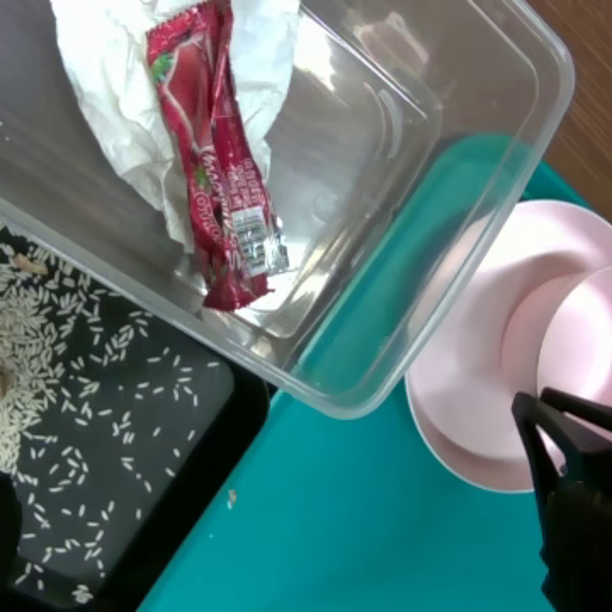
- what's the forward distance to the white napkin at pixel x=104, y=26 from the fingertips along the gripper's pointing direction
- about 196 mm
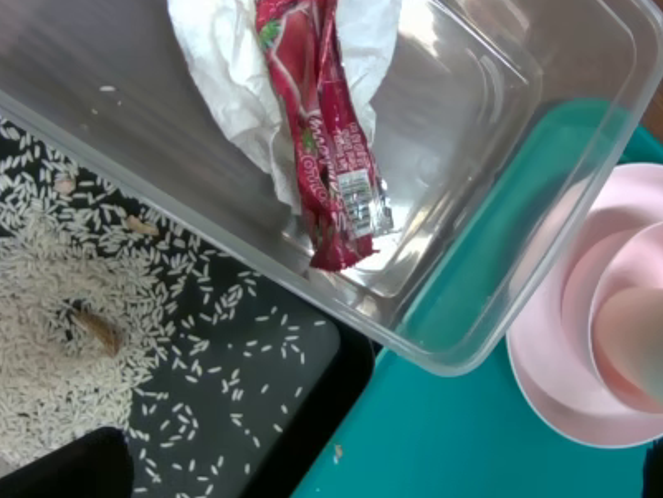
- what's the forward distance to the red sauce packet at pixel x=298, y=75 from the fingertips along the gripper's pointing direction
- about 188 mm
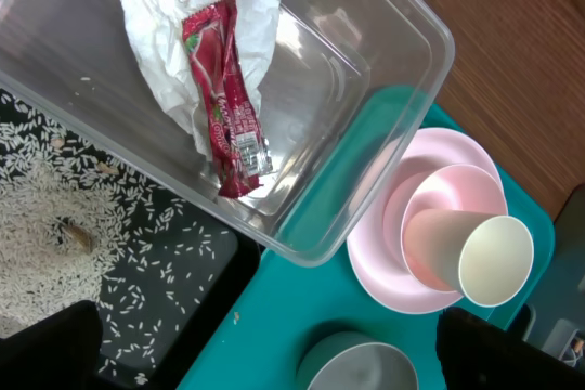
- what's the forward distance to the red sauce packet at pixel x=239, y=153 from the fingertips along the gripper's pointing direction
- about 186 mm
